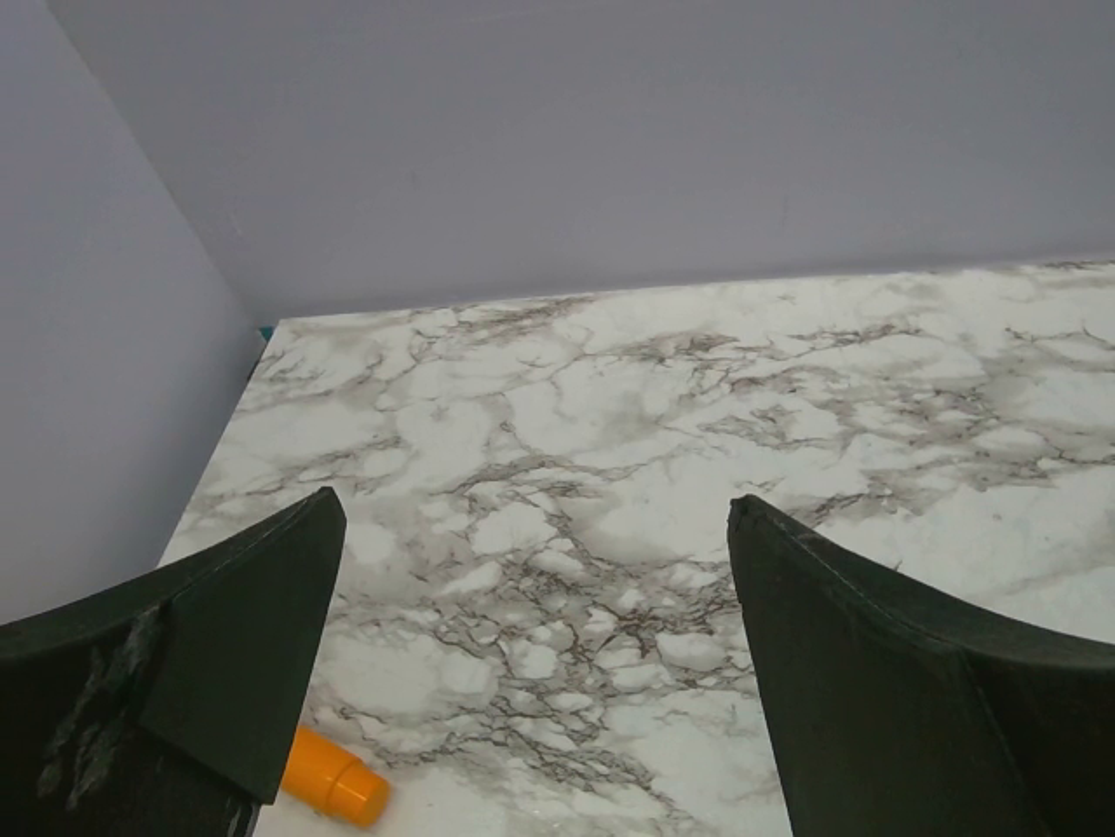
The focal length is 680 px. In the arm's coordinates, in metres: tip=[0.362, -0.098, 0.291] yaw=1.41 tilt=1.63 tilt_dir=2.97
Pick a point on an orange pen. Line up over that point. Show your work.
Orange pen: at (326, 776)
Where the gripper would land: (619, 827)
Offset right in the image ≈ -0.151 m
Offset up in the image ≈ 0.022 m
Image right, in the arm's axes = (cos(yaw), sin(yaw)) = (cos(1.41), sin(1.41)) = (0.160, 0.987)
Image up, in the arm's axes = (-sin(yaw), cos(yaw)) = (-0.987, 0.160)
Move = offset right * image right + offset up * image up = -0.151 * (0.160, 0.987) + 0.022 * (-0.987, 0.160) = (-0.046, -0.146) m
Goal = tip + move = (0.362, -0.098) + (-0.046, -0.146) = (0.316, -0.244) m
Length of the move = sqrt((-0.046)^2 + (-0.146)^2) = 0.153 m
Lined up already (within 0.02 m)? 0.153 >= 0.02, so no
